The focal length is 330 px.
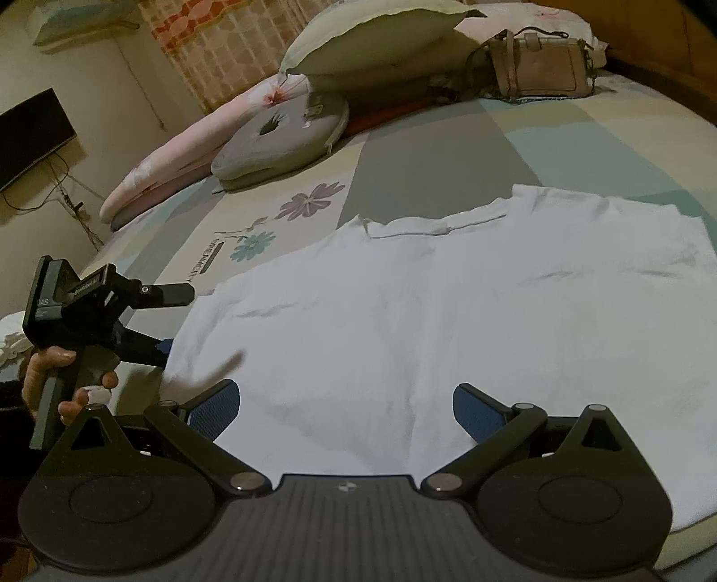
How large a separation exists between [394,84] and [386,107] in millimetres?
65

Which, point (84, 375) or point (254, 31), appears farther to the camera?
point (254, 31)

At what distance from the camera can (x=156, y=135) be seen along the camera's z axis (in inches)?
79.29

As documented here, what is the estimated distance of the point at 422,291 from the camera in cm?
25.2

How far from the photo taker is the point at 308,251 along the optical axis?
0.368 metres

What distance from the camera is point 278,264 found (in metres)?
0.373

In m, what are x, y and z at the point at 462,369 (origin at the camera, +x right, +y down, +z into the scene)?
(0.070, 0.038, 0.192)

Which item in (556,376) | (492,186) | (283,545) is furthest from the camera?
(492,186)

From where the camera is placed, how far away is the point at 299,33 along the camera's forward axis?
1.741m

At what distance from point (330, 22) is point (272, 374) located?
0.670m

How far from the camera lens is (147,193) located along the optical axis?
104.7 centimetres

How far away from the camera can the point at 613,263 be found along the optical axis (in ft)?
0.613

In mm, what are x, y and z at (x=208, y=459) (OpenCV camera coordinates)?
(-30, 34, 63)

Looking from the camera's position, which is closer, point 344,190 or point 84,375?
point 84,375

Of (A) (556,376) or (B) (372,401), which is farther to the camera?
(B) (372,401)

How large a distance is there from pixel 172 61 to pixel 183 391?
292.1 cm

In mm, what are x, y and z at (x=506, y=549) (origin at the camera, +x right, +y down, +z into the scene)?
(24, 37, 36)

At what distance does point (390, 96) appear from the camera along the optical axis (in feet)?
2.219

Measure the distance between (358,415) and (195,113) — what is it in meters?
2.941

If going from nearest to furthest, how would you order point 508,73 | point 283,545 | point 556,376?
point 283,545, point 556,376, point 508,73

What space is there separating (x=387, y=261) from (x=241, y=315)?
152mm

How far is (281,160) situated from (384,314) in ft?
1.549

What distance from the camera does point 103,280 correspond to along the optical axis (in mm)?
193
